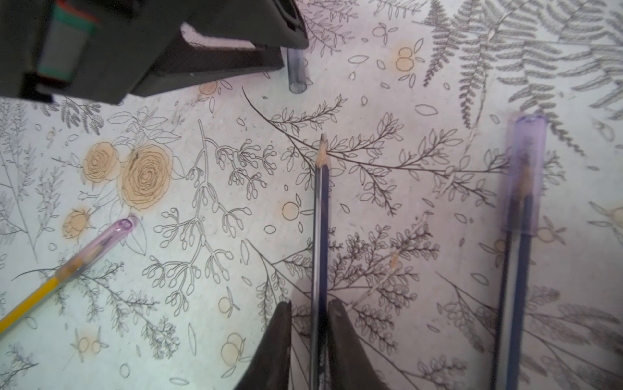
### Please find the distance between the dark pencil located at (x=321, y=199) and the gripper's fingertips.
1) 5 centimetres
2) 3 centimetres
3) 1 centimetre
4) 9 centimetres
1

### Camera view: the yellow pencil located at (x=107, y=240) left or right of the gripper?
1) right
2) left
2

### In the tool frame, where vertically is the yellow pencil located at (x=107, y=240) compared with the gripper's line of pointing?
up by 1 centimetre

### Robot, how far forward along the tool axis is the yellow pencil located at (x=107, y=240) from your fingertips?
4 centimetres

